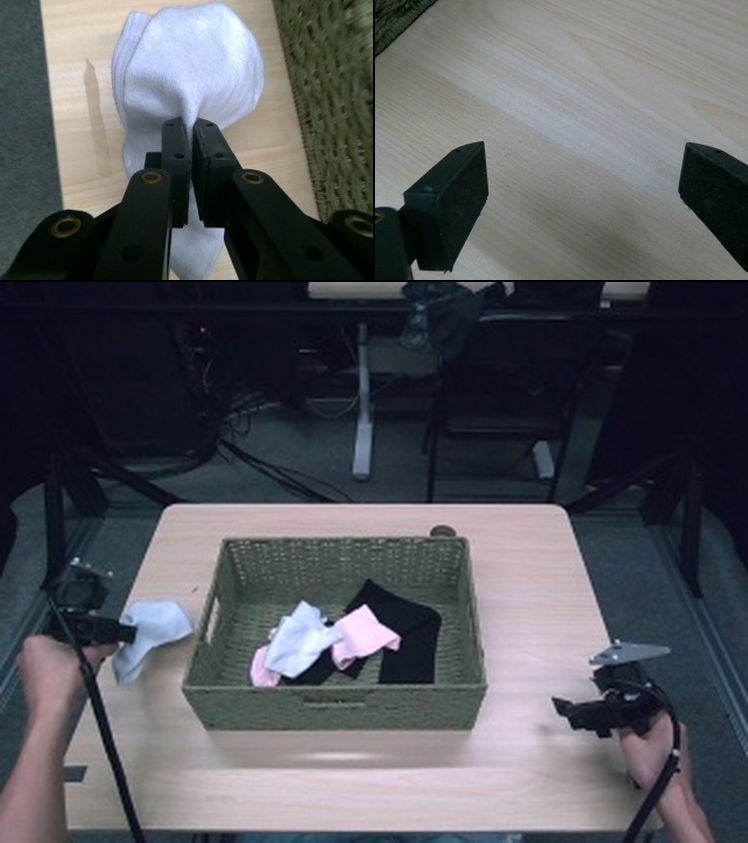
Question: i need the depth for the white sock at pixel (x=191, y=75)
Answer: The depth is 4.7 inches.

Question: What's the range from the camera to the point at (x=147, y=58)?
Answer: 4.6 inches, roughly.

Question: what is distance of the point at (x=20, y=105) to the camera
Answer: 30.1 inches, roughly.

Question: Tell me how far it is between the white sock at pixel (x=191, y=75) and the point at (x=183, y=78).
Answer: Around 0.2 inches.

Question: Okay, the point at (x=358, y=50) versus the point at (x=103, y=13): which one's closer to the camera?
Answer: That's the point at (x=358, y=50).

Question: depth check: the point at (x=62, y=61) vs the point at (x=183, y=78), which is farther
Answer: I think the point at (x=62, y=61).

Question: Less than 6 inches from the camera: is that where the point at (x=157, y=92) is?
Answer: Yes

